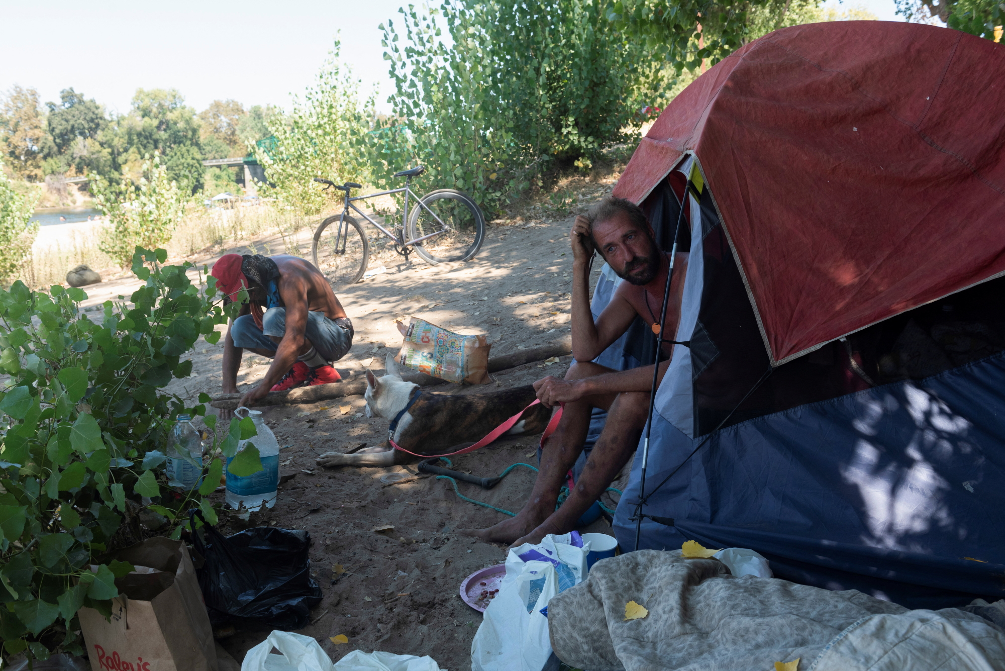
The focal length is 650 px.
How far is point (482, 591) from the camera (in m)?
2.44
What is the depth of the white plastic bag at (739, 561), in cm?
198.7
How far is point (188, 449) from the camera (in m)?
2.44
